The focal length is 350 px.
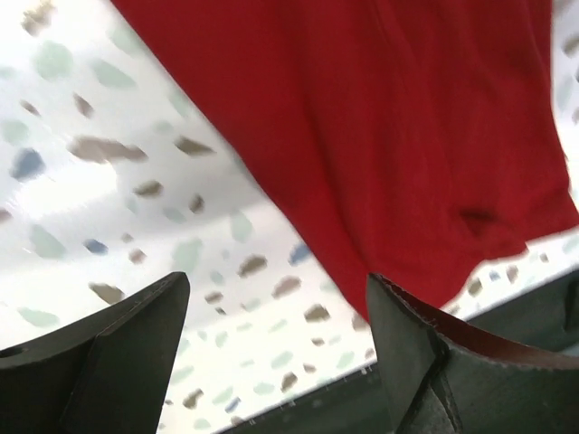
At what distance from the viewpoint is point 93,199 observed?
17.1 centimetres

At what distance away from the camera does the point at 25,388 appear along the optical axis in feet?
0.187

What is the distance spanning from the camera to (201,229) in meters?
0.196

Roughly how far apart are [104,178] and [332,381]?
0.236m

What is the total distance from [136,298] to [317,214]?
124 millimetres

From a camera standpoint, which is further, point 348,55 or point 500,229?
point 500,229

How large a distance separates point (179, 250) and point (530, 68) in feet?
0.773

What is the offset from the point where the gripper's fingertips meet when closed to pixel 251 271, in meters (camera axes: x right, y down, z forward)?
(-0.019, 0.008, 0.072)

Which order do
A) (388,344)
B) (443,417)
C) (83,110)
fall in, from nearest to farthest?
(443,417), (388,344), (83,110)

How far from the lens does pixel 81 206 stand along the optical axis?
0.171 meters

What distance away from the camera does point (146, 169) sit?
0.173 meters

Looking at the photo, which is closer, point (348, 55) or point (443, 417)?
point (443, 417)

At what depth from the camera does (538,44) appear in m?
0.210

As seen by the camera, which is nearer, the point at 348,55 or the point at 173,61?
the point at 173,61

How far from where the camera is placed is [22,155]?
0.502 ft

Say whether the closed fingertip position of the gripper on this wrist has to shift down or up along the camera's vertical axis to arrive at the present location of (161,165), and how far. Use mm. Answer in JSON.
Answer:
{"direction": "up", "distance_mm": 52}

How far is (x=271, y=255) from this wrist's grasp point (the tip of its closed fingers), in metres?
0.071

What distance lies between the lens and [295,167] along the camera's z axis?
195 mm

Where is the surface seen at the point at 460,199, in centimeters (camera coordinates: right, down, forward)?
(11.3, -1.4, 24.2)

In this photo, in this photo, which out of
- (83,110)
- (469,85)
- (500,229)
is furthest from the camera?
(500,229)

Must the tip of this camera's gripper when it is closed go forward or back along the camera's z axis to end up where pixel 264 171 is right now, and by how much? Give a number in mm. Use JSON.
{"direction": "forward", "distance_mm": 42}

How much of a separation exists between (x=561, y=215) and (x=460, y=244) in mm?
81

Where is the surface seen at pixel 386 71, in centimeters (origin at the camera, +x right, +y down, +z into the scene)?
(4.8, -7.9, 18.6)

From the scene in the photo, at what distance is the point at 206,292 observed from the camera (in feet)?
0.710

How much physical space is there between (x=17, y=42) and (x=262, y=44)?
0.097m

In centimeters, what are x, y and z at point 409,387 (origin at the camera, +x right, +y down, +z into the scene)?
(3.1, 4.5, 9.4)
